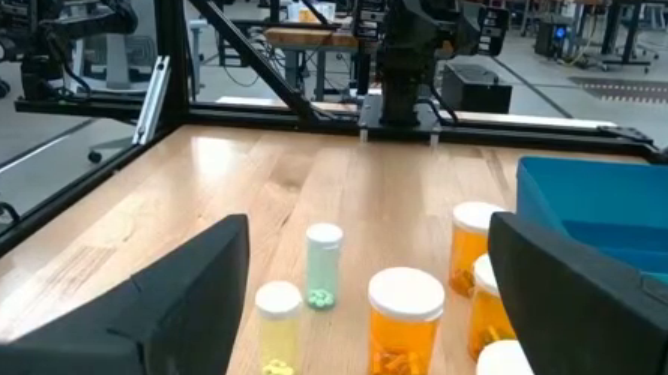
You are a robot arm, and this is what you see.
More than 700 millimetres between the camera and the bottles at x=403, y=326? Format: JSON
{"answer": false}
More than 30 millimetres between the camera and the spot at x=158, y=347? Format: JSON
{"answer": true}
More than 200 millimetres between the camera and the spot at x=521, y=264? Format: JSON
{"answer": false}
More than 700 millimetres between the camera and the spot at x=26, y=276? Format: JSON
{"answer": false}
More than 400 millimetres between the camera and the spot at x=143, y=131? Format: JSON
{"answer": true}
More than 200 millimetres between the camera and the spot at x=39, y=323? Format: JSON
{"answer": true}
